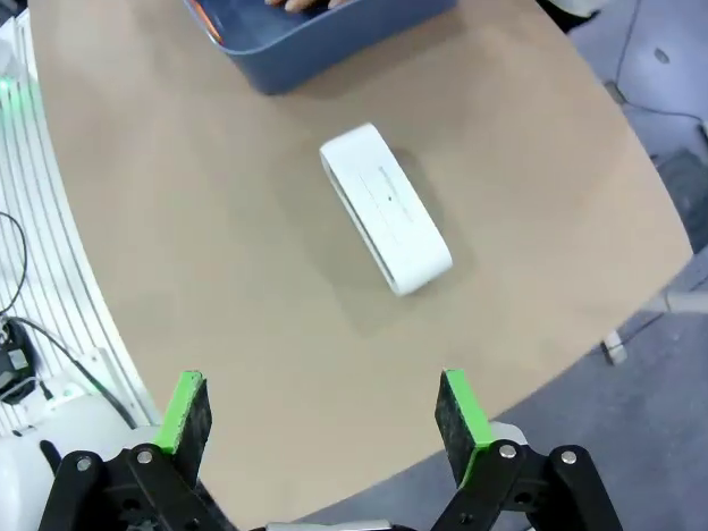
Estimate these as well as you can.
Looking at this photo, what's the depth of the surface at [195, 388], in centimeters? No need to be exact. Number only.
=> 12
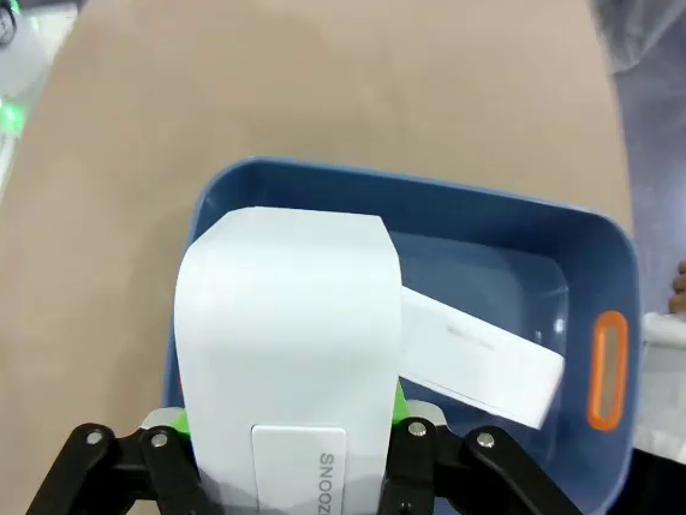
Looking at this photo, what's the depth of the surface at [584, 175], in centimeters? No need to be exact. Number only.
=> 36
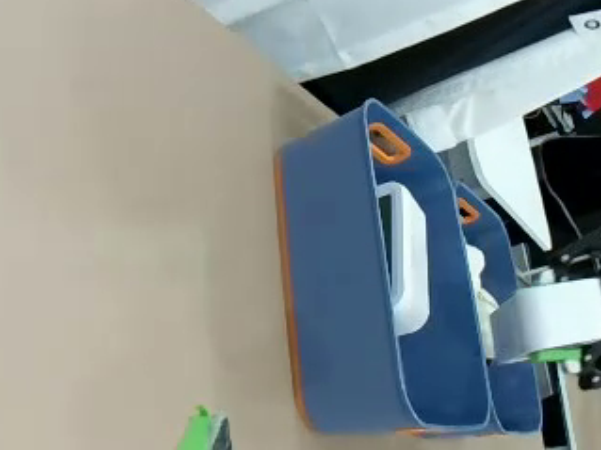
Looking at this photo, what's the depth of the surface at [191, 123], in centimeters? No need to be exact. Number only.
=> 51
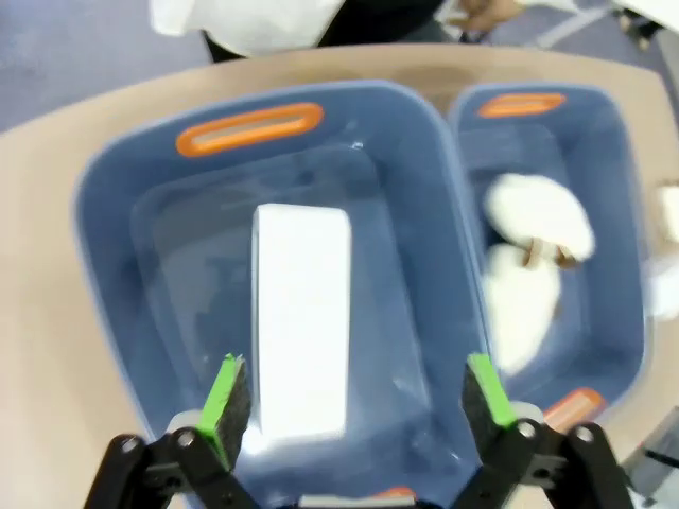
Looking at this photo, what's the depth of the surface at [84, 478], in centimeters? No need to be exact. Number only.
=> 23
